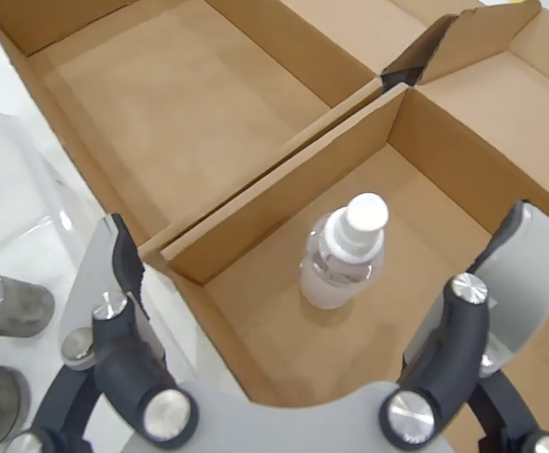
Query: For the log: distance between the small white bottle located at (344, 261) and point (458, 47) in meters?
Result: Somewhere around 0.209 m.
Query: Given the small white bottle located at (344, 261) and point (458, 47), return the one closer to the camera.
Result: It looks like the small white bottle located at (344, 261) is nearer.
Query: What's the additional depth of point (251, 126) compared with point (293, 271) in meters?
Result: By about 0.047 m.
Query: What's the z-distance of point (419, 314) from the camera in meters?
Result: I'd say 0.234 m.
Query: How far is point (457, 189) from me, looking through this camera in meters?
Result: About 0.249 m.
Query: Please report the distance between the lens and point (90, 160). (Unit: meters)
Result: The depth is 0.276 m.
